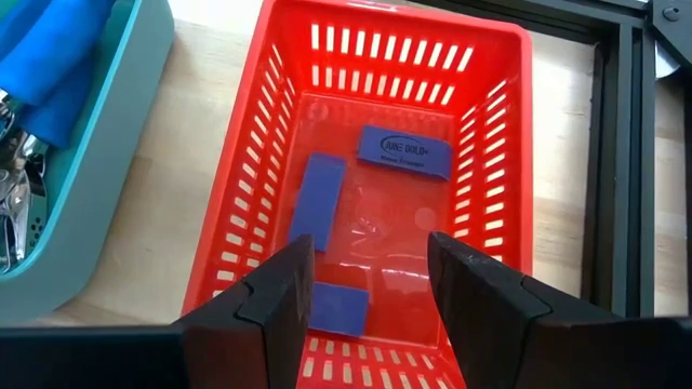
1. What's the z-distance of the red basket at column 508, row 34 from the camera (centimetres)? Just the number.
15.3
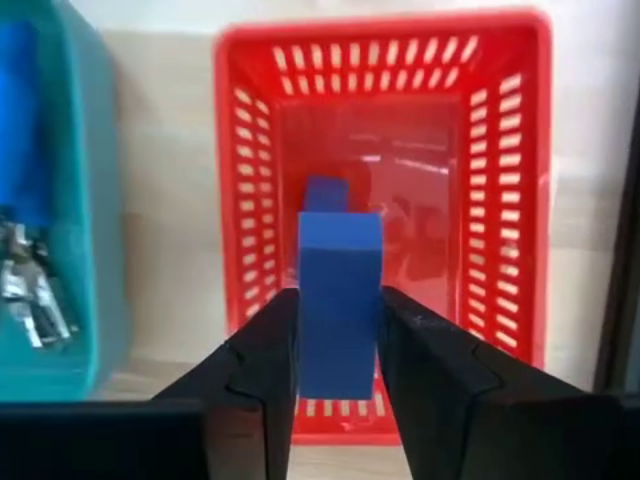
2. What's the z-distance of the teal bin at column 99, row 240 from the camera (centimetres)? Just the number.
17.4
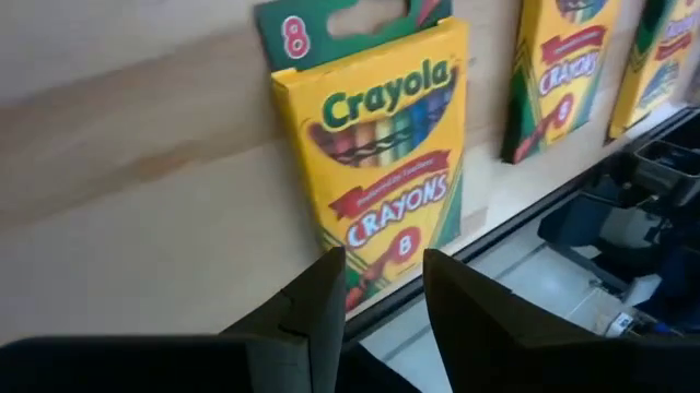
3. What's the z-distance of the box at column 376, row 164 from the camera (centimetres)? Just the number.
12.1
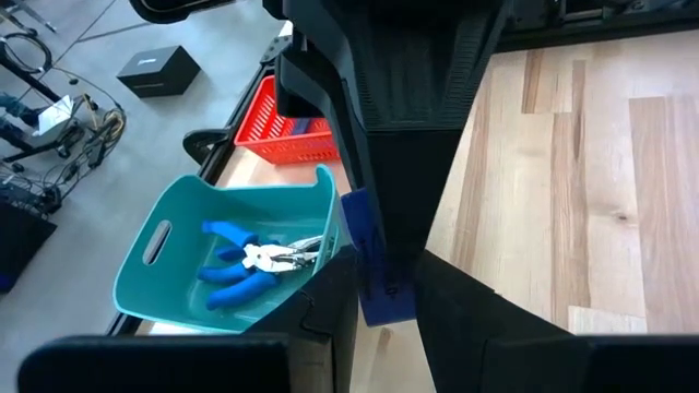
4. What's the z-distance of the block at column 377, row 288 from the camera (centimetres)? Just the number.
10.6
